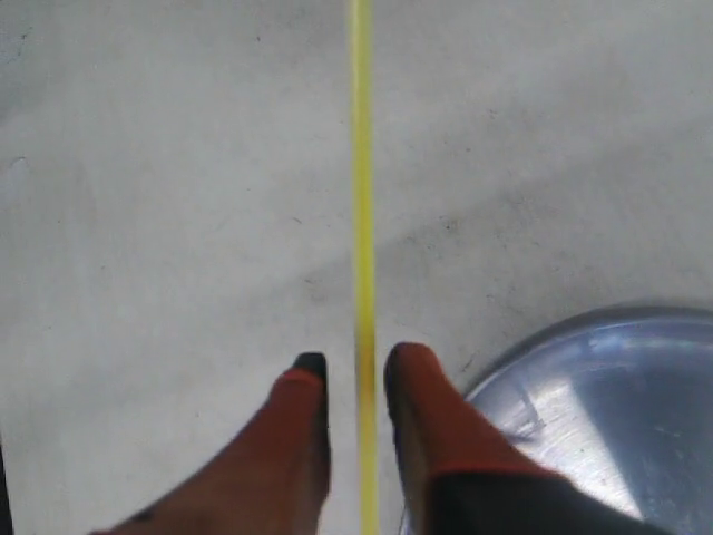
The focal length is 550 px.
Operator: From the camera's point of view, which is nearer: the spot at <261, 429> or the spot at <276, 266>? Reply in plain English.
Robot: When the spot at <261, 429> and the spot at <276, 266> are compared by distance to the camera, the closer is the spot at <261, 429>.
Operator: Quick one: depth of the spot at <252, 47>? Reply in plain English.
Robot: Along the camera's viewing axis, the spot at <252, 47> is 39.2 cm out.
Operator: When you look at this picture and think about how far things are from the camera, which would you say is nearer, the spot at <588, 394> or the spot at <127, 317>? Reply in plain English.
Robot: Between the spot at <127, 317> and the spot at <588, 394>, the nearer to the camera turns out to be the spot at <588, 394>.
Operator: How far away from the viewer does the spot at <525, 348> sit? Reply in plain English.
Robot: The camera is separated from the spot at <525, 348> by 28.9 cm.
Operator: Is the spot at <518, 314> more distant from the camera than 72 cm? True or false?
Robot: false
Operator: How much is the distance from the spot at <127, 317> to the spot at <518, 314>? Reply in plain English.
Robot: The Euclidean distance from the spot at <127, 317> to the spot at <518, 314> measures 24.2 cm.
